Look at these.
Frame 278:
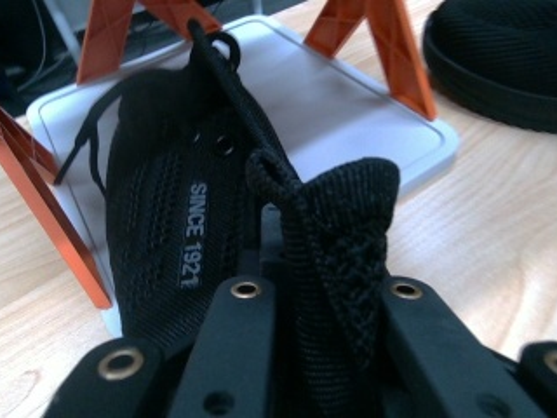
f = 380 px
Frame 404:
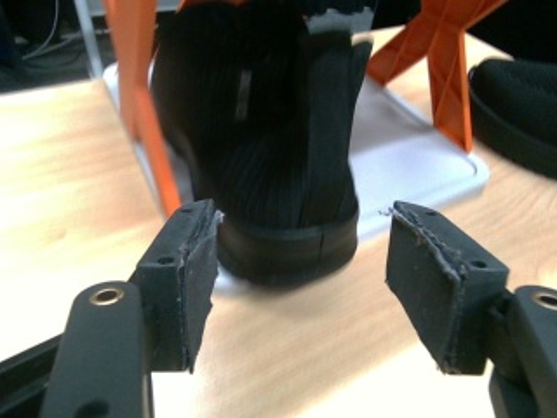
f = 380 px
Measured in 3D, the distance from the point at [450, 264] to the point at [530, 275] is 0.25 m.
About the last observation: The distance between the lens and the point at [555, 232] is 0.31 m.
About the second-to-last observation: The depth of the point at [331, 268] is 0.08 m.
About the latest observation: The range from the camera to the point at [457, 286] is 0.07 m.
